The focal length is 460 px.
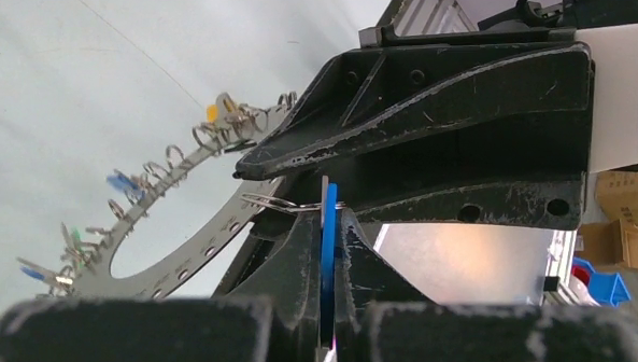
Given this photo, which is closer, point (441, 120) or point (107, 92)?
point (441, 120)

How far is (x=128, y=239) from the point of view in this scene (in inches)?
15.61

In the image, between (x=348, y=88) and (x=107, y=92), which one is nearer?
(x=348, y=88)

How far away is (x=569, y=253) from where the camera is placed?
0.893 meters

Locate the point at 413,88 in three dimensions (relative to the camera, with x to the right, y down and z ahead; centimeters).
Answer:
(3.8, -3.7, 18.4)

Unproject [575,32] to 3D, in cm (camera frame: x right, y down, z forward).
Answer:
(9.2, -5.3, 16.0)

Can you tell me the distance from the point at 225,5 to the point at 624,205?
2907mm

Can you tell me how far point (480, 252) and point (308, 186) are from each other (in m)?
0.588

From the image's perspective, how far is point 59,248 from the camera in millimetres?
364

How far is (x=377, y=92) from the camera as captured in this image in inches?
7.21

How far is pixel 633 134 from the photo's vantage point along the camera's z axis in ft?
0.548

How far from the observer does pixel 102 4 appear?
1.344ft

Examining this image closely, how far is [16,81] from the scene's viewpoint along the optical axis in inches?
14.20

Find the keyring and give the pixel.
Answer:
(166, 263)

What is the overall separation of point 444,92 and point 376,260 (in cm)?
8.2

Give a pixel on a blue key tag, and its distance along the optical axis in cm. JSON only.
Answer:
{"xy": [328, 242], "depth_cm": 10.9}

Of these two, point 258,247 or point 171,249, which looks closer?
point 171,249

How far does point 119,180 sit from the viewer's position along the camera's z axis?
1.275ft

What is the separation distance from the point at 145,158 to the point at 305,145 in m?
0.298
